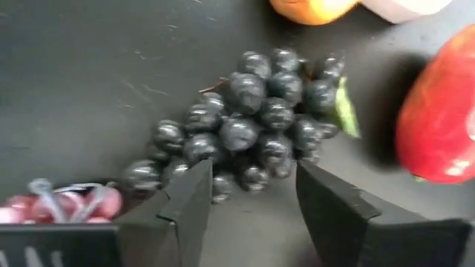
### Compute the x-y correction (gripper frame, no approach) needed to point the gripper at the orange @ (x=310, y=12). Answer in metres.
0.031 m right, 0.071 m up

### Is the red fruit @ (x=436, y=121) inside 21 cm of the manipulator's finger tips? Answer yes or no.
yes

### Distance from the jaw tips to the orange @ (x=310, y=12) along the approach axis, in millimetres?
51 mm

